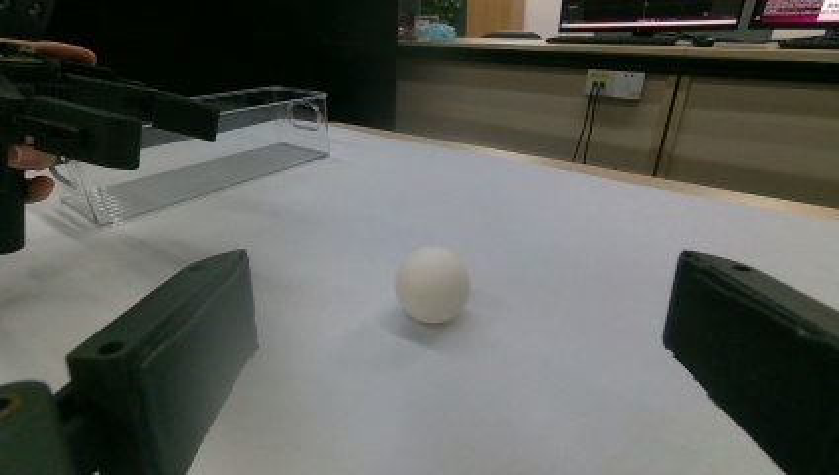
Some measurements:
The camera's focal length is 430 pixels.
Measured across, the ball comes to 0.038 m.
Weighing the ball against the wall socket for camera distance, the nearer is the ball.
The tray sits 0.385 m from the camera.
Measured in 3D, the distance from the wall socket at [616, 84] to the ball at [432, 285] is 1.421 m.
